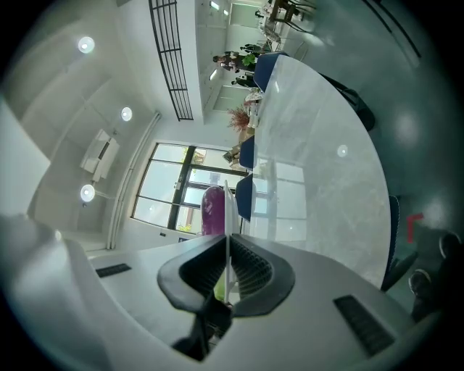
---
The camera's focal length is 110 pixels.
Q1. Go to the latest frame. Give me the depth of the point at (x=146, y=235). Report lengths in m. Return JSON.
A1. {"result_m": 3.04}

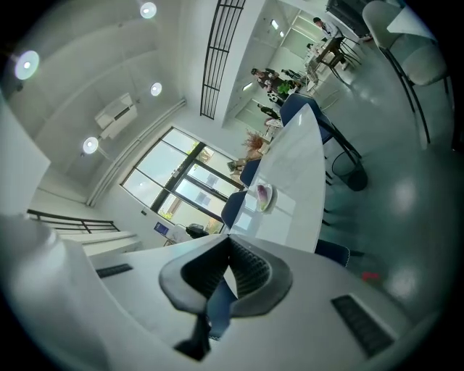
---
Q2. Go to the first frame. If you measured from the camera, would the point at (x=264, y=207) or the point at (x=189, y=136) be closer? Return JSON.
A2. {"result": "point at (x=264, y=207)"}

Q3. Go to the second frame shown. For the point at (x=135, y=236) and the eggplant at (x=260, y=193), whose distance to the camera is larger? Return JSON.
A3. {"result": "point at (x=135, y=236)"}

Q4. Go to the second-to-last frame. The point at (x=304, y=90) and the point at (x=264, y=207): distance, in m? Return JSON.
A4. {"result_m": 0.50}

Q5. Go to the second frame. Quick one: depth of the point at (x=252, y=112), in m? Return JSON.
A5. {"result_m": 5.87}

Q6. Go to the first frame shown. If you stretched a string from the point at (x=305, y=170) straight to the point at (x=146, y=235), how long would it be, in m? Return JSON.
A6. {"result_m": 4.59}

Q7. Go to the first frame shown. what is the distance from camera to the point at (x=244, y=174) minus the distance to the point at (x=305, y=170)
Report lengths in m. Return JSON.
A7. {"result_m": 4.04}

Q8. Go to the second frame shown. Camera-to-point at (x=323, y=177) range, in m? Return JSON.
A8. {"result_m": 0.25}

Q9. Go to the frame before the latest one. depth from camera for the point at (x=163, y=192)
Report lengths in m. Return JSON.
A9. {"result_m": 3.83}

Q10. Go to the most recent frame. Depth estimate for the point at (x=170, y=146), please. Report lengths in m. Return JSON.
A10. {"result_m": 4.34}

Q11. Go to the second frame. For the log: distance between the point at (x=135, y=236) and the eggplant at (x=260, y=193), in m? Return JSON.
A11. {"result_m": 4.27}

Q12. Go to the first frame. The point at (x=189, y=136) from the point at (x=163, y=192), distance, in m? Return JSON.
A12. {"result_m": 2.58}

